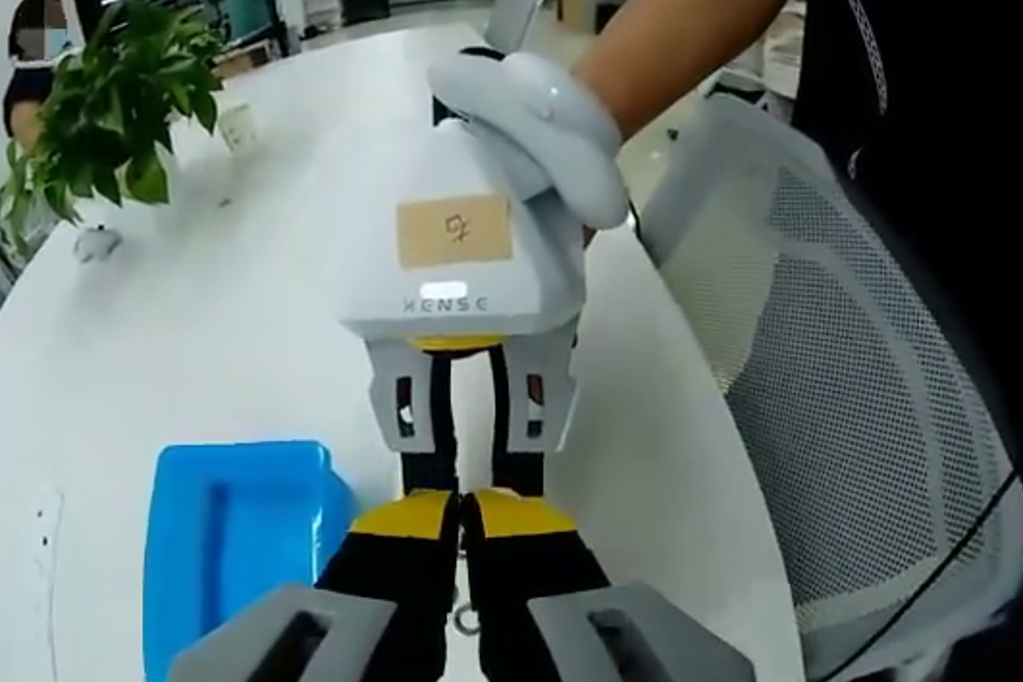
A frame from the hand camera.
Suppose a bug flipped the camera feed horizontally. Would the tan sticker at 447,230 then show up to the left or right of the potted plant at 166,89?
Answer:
Left.
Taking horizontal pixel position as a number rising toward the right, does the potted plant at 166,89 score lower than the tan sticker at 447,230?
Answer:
Yes.
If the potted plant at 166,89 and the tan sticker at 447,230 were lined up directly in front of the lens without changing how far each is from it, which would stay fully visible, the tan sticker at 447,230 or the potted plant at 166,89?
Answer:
The tan sticker.
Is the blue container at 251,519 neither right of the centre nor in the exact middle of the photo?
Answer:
Yes.
